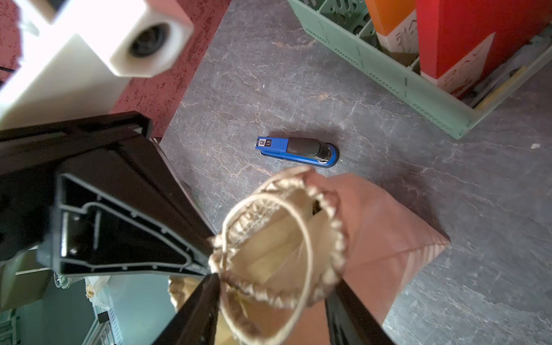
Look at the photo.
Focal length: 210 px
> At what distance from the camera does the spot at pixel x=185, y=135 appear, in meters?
0.586 m
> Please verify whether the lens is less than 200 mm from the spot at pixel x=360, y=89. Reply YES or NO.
NO
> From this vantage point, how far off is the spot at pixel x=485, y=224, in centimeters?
26.5 cm
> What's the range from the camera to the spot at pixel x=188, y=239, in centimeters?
10.4 cm
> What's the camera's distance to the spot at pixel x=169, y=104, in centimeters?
65.9 cm
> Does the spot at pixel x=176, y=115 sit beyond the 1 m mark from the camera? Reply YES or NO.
NO
